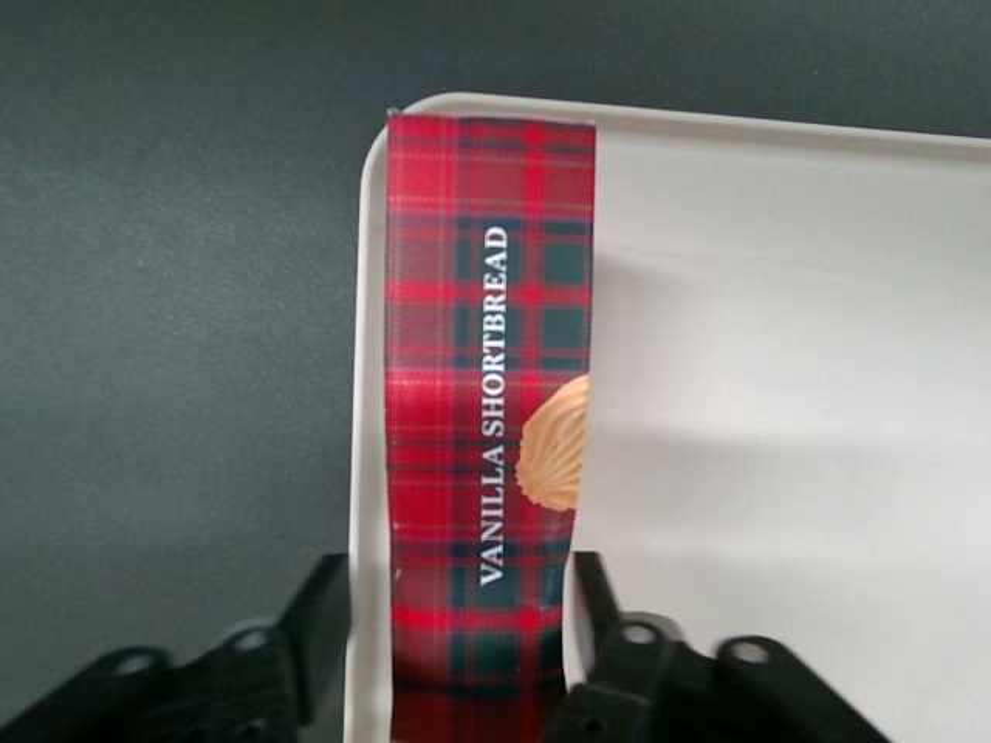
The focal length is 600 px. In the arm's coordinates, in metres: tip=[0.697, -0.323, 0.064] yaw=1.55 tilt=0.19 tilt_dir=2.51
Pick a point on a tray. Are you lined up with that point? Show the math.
Tray: at (785, 488)
Where the gripper would land: (455, 571)
Offset right in the image ~ 0.132 m
Offset up in the image ~ 0.008 m
Image right, in the arm's axes = (cos(yaw), sin(yaw)) = (cos(1.55), sin(1.55)) = (0.021, 1.000)
Image up, in the arm's axes = (-sin(yaw), cos(yaw)) = (-1.000, 0.021)
Move = offset right * image right + offset up * image up = 0.132 * (0.021, 1.000) + 0.008 * (-1.000, 0.021) = (-0.005, 0.132) m
Target = tip + move = (0.697, -0.323) + (-0.005, 0.132) = (0.692, -0.191) m
Length of the move = sqrt((-0.005)**2 + 0.132**2) = 0.132 m
Lined up (within 0.02 m)? 0.132 >= 0.02, so no
